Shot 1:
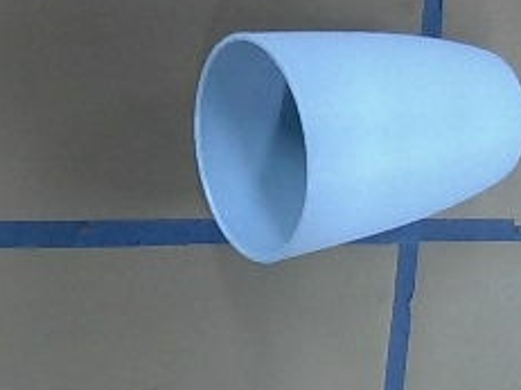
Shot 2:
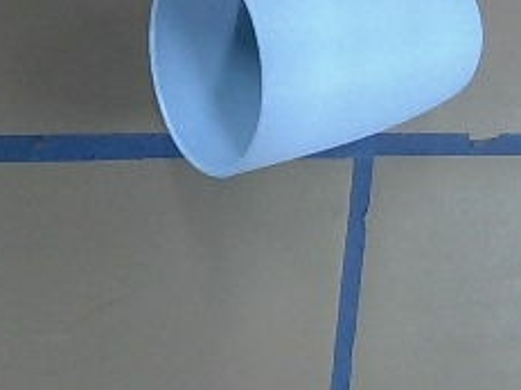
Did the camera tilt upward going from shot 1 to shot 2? no
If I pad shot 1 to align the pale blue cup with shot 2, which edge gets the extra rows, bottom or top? bottom
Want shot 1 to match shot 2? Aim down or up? down
